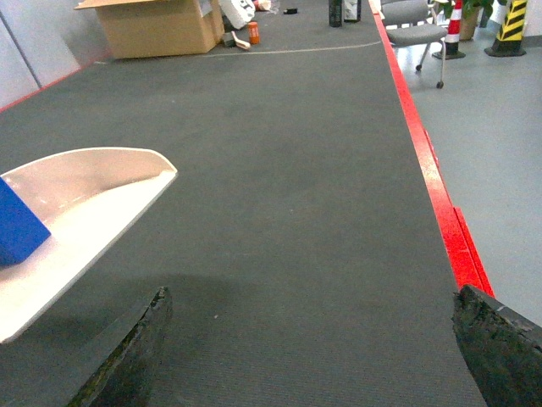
[request] Is the gap between the fingertips and the red strip at (463,263) smaller than 0.5 metres? Write 1 for yes and 0 for no.
[reply] 1
